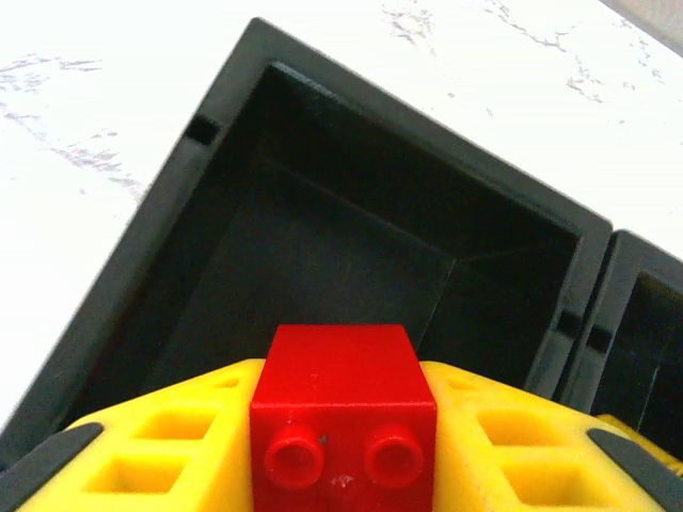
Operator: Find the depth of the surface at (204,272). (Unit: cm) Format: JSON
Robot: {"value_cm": 17.2}
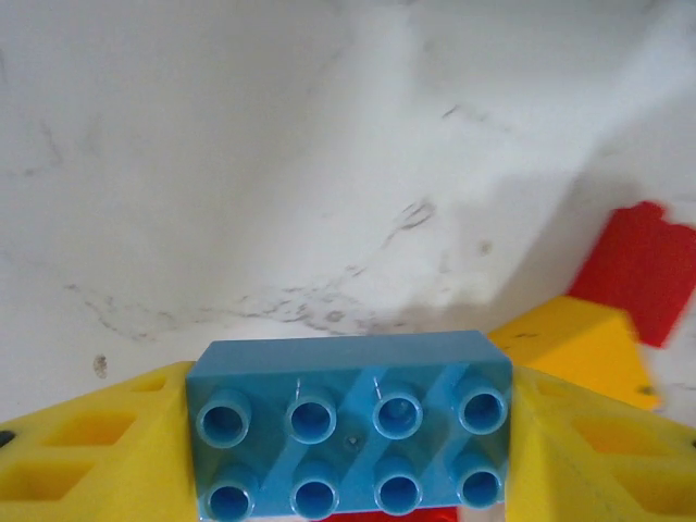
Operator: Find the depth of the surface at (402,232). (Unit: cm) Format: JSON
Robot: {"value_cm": 14.5}
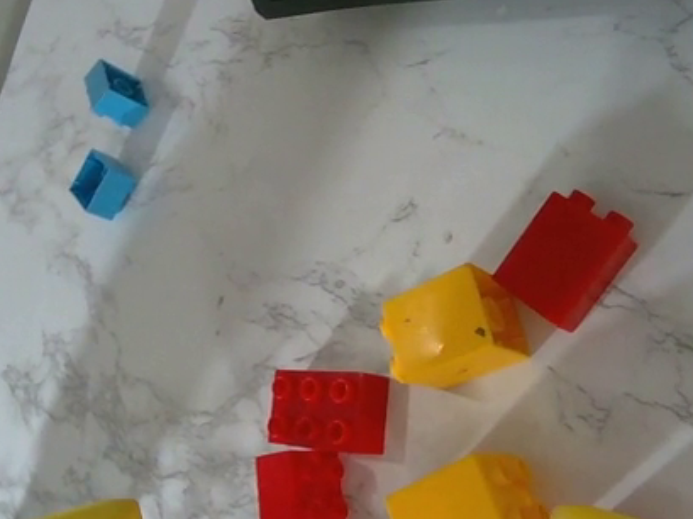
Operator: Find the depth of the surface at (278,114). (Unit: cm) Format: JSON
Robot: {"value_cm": 35.9}
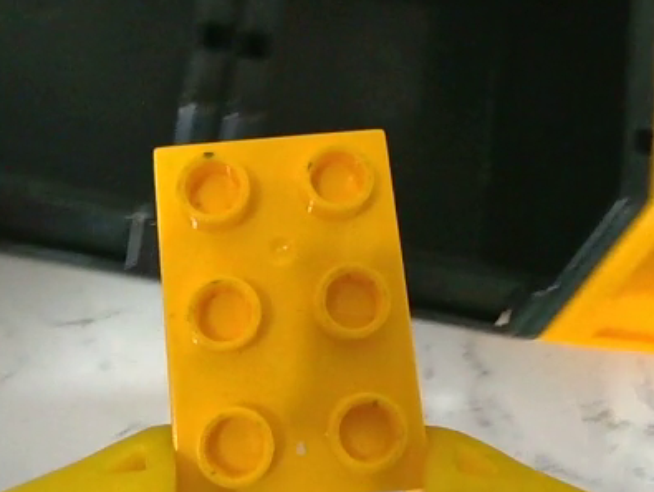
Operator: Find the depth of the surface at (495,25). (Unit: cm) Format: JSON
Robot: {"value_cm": 26.6}
